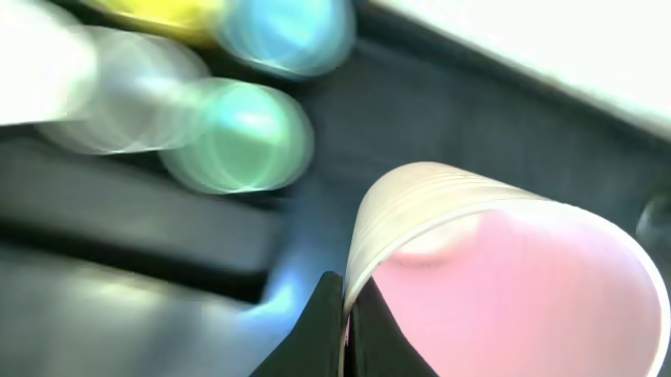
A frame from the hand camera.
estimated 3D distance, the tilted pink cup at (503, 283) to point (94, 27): 32.6 centimetres
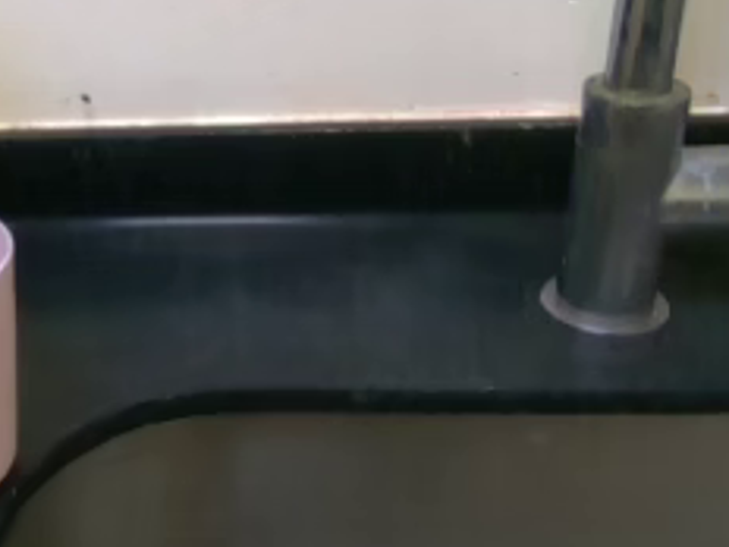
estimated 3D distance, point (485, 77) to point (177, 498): 24.5 centimetres
